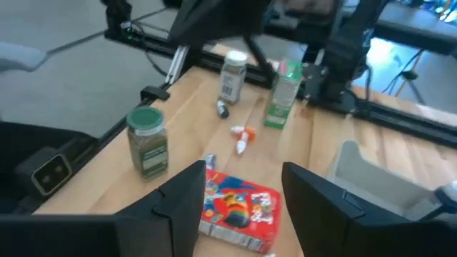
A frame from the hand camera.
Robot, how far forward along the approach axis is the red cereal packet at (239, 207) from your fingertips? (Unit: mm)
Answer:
145 mm in the pointing direction.
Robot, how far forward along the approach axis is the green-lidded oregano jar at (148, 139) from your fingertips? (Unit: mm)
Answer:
174 mm in the pointing direction.
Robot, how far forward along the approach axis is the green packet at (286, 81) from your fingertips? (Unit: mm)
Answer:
319 mm in the pointing direction.
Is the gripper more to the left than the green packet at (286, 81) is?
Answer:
Yes.
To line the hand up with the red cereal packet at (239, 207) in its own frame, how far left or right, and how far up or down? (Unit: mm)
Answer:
To center the red cereal packet at (239, 207) on the tool axis, the gripper moves 5 mm right and 140 mm down.
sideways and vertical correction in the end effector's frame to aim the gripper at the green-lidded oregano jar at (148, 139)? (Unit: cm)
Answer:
It's 10.9 cm left and 5.9 cm down in the gripper's frame.
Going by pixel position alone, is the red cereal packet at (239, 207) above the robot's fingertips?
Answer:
No.
